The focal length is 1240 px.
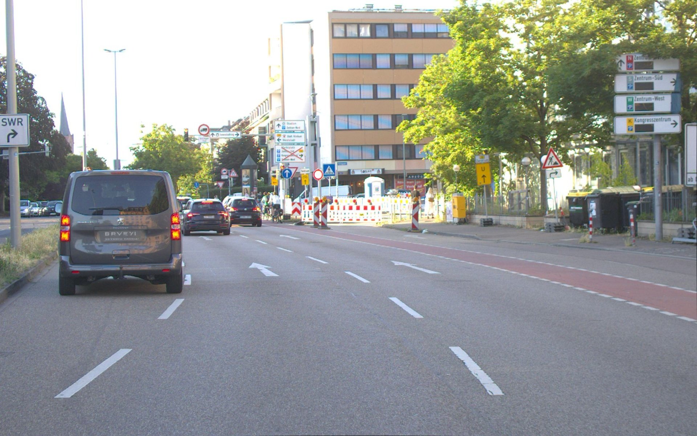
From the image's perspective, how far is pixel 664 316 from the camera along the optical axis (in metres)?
15.2

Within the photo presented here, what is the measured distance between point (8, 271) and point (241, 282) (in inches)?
154

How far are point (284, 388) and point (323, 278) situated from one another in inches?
492

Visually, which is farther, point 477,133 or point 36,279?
point 477,133

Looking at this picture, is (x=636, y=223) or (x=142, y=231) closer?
(x=142, y=231)

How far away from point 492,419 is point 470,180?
54.9m

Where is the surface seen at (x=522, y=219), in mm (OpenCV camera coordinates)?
(7084, 239, 49844)

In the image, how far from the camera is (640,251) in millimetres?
30702

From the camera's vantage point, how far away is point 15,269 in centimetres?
2119

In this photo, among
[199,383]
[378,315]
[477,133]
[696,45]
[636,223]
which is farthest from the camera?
[477,133]

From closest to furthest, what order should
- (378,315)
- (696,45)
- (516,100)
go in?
1. (378,315)
2. (696,45)
3. (516,100)

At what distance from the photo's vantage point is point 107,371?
10660mm

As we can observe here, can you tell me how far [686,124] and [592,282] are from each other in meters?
14.6

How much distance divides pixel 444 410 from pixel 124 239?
32.9ft

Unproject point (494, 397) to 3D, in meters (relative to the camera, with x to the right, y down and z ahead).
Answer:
(1.09, 1.34, 9.13)

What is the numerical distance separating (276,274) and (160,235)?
18.1ft

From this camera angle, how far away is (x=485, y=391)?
9.52 meters

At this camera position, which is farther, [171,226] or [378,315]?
[171,226]

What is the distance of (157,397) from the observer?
9.38m

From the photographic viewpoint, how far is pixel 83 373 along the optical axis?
34.5ft

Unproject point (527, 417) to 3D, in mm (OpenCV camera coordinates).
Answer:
(1235, 1381, 8485)

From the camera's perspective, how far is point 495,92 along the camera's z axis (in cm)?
4827

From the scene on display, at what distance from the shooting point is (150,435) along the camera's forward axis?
791 centimetres
